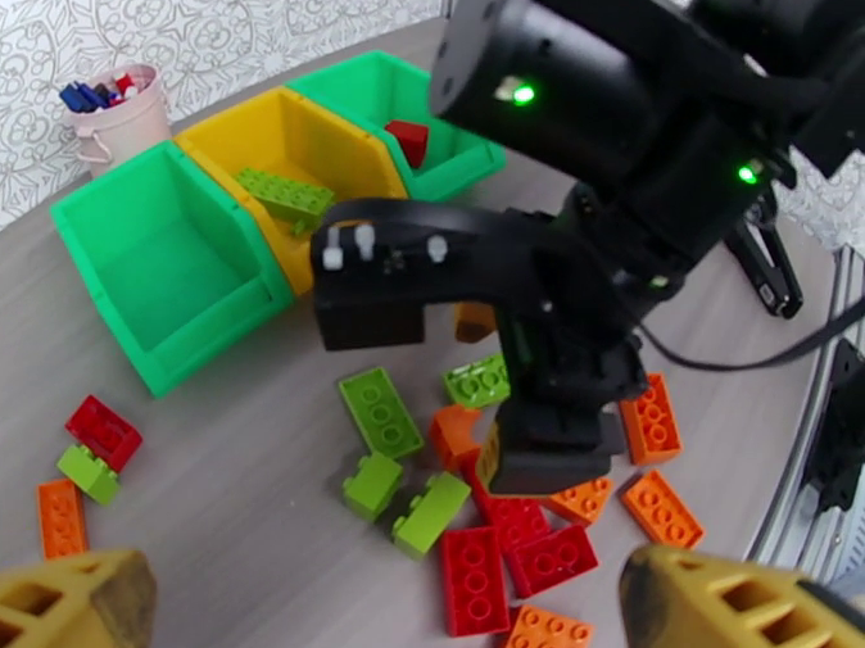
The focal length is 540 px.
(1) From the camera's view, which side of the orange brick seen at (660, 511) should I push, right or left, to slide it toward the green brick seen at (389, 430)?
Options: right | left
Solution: right
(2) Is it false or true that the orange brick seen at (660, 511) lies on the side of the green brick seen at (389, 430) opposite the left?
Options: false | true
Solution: true
